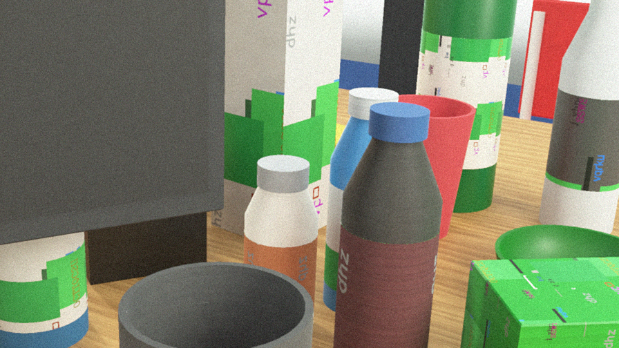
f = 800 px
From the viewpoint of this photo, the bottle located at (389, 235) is 39.3 centimeters away.
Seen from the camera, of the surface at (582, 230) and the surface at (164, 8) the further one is the surface at (582, 230).
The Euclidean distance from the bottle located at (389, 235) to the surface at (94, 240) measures 22.3 centimeters.
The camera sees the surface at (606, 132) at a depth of 61.8 centimeters.
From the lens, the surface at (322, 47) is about 58.5 centimeters away.
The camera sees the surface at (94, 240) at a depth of 52.3 centimeters.
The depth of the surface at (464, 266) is 58.6 centimeters.
